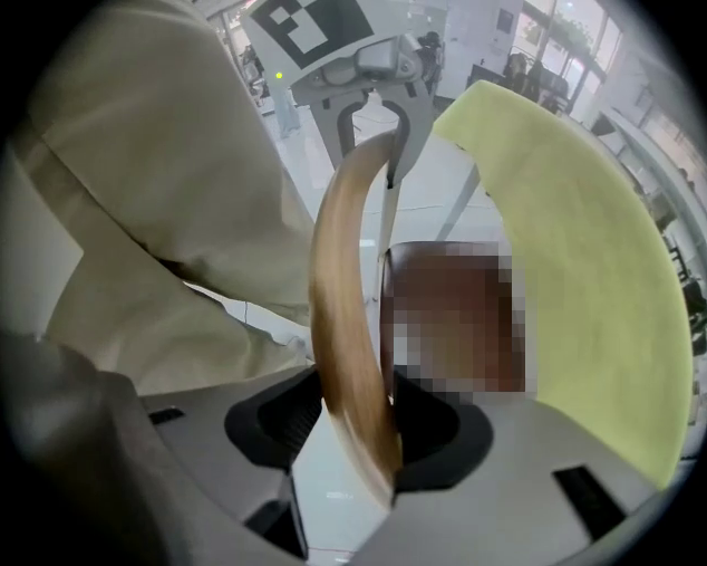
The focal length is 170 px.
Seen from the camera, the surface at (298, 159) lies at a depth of 1.46 m.
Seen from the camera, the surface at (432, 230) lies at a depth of 0.99 m.
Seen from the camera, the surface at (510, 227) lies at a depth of 0.25 m.
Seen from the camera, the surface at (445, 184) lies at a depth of 1.16 m.
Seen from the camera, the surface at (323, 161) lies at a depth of 1.39 m.
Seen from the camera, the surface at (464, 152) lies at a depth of 1.37 m.
